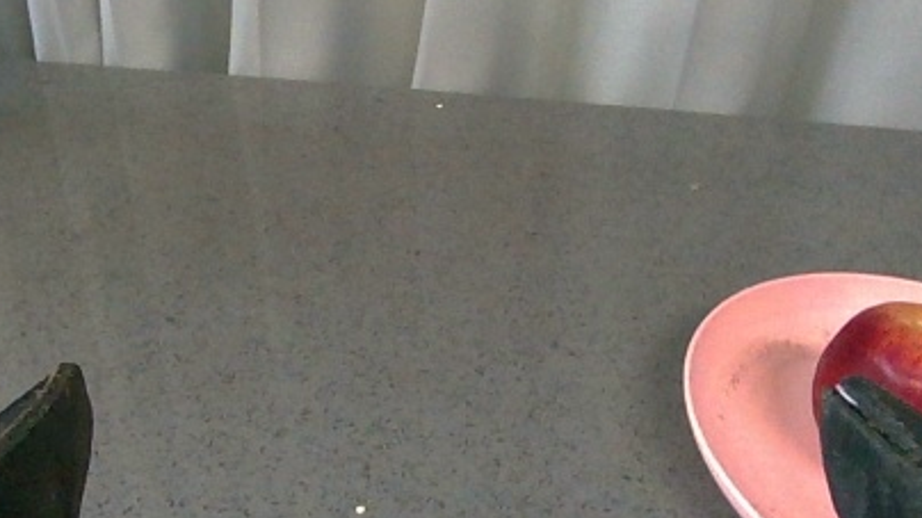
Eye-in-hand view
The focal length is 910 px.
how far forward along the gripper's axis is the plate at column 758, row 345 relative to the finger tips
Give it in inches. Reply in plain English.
The gripper's remaining advance to be level with the plate at column 758, row 345 is 11.4 in.

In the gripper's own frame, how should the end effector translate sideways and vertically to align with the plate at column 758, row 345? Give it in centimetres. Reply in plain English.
In the gripper frame, pointing the fingers straight at the plate at column 758, row 345 calls for a shift of 19.4 cm right and 22.2 cm down.

